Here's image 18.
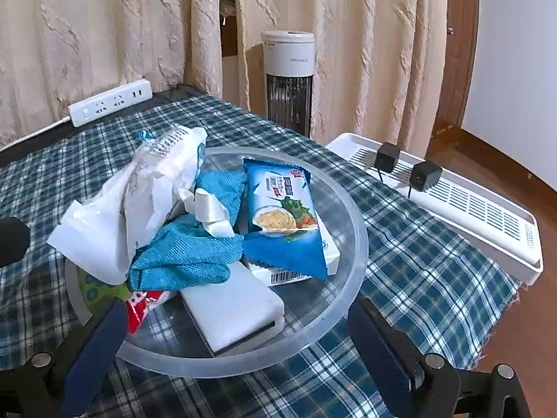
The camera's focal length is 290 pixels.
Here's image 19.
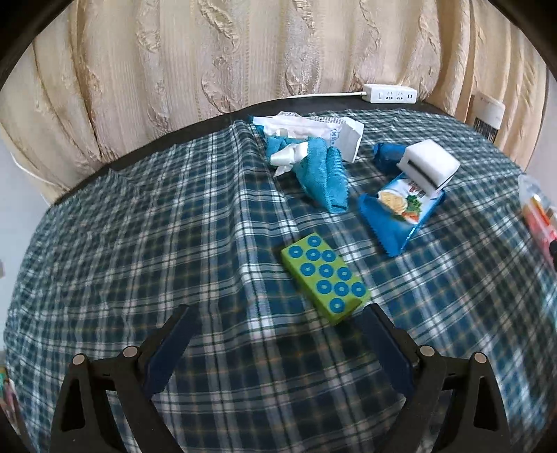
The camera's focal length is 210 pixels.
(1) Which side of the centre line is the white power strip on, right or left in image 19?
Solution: right
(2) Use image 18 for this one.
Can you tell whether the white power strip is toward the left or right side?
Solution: left
